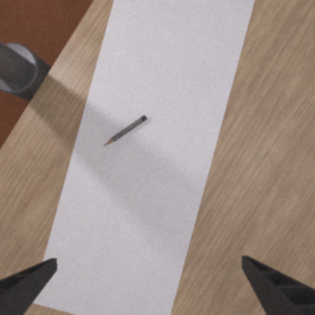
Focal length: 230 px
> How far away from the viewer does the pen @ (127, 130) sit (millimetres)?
415
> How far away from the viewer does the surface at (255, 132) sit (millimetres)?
415
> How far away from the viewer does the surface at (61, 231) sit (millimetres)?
429
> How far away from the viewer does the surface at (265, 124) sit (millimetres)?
414
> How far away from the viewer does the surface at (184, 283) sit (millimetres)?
420
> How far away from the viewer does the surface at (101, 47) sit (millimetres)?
427
